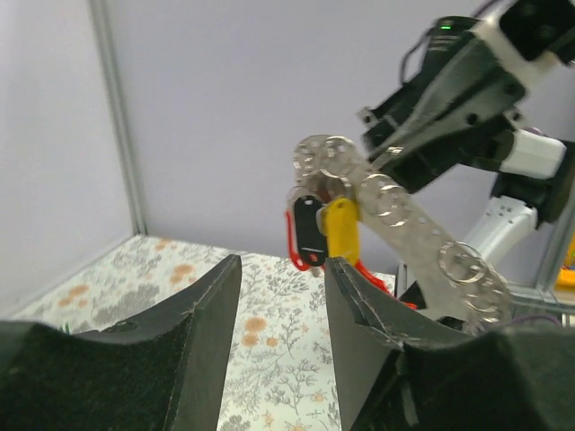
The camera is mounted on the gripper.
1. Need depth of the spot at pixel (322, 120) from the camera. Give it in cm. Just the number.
76.2
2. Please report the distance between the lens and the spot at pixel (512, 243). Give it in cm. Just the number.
49.4
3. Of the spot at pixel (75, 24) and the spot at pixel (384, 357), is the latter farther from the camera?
no
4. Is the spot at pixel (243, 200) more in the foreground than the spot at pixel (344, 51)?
no
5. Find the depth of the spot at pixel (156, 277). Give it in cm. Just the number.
78.8
